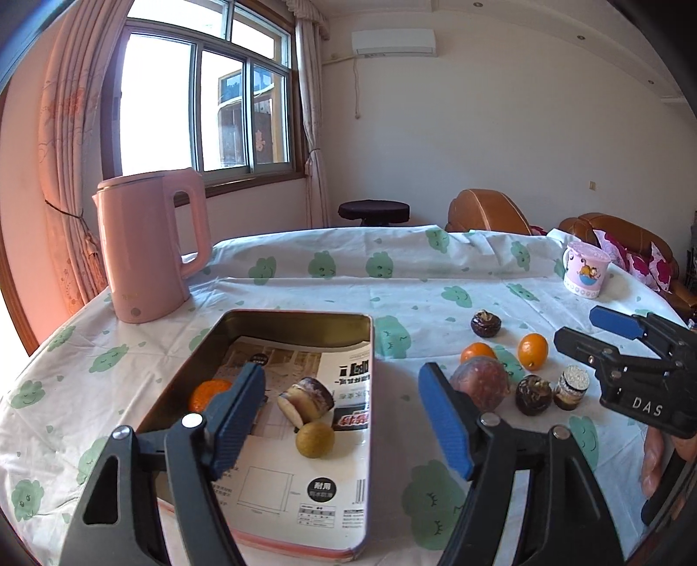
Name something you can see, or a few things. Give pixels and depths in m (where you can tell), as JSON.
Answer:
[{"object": "pink electric kettle", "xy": [150, 244], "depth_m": 0.299}, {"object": "brown-purple passion fruit", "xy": [481, 387], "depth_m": 0.166}, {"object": "pink metal tin", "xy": [368, 392]}, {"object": "dark stool", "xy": [374, 213], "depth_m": 1.975}, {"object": "yellow-green round fruit", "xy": [314, 439], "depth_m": 0.155}, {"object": "pink lidded cup", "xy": [586, 267]}]

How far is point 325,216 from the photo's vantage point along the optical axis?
2.379 meters

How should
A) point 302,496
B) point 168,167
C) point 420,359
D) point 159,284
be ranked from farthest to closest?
point 168,167
point 159,284
point 420,359
point 302,496

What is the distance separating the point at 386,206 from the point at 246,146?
3.946 ft

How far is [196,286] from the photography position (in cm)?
41.0

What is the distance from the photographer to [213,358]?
0.754ft

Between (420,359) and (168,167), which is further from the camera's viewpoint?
(168,167)

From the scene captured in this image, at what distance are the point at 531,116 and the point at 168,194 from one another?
2.879 meters

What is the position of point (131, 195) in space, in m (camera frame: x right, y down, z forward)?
(-0.279, -0.137, 0.254)

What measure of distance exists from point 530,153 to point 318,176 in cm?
205.9

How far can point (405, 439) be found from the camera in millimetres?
172

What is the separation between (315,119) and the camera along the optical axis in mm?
1921

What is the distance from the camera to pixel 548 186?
1.836 meters

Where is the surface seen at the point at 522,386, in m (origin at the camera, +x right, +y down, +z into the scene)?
(0.158, 0.077, 0.183)

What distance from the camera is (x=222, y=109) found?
1.264 metres

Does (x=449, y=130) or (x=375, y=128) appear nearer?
(x=449, y=130)

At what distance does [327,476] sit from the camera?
0.147 meters

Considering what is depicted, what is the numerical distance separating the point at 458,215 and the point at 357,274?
1.621 meters
